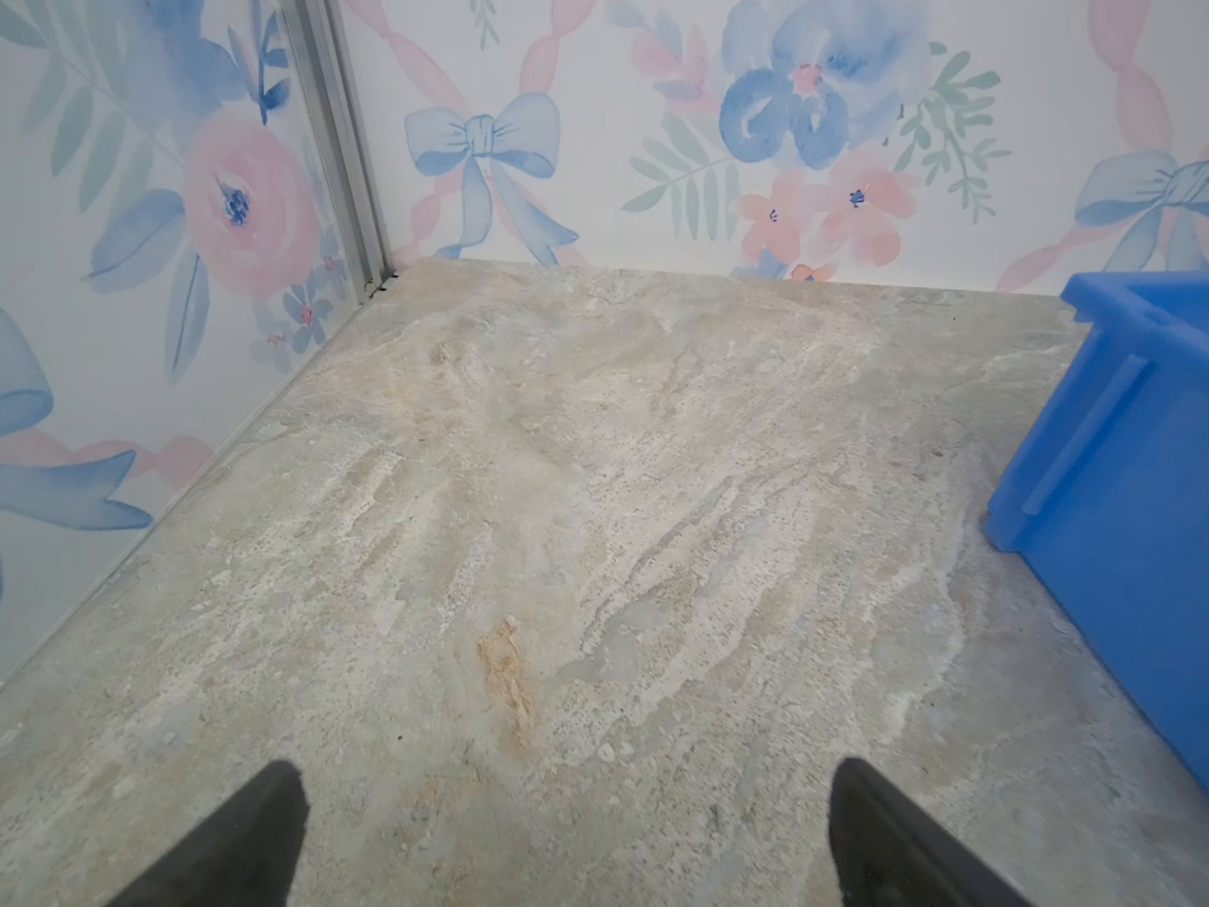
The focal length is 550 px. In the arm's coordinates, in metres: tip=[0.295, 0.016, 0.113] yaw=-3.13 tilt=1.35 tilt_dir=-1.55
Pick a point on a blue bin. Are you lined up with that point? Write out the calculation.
Blue bin: pixel (1201, 516)
Going straight down, the gripper lands: below the image
Gap right in the image ≈ 0.215 m
Gap up in the image ≈ 0.091 m
Image right, in the arm's axes = (cos(yaw), sin(yaw)) = (cos(-3.13), sin(-3.13)) = (-1.000, -0.012)
Image up, in the arm's axes = (-sin(yaw), cos(yaw)) = (0.012, -1.000)
Move = gap right × image right + gap up × image up = 0.215 × (-1.000, -0.012) + 0.091 × (0.012, -1.000) = (-0.214, -0.094) m
New position = tip + move = (0.295, 0.016) + (-0.214, -0.094) = (0.081, -0.078) m
Distance to move = √((-0.214)² + (-0.094)²) = 0.234 m
Lined up (within 0.02 m)? 0.234 ≥ 0.02, so no
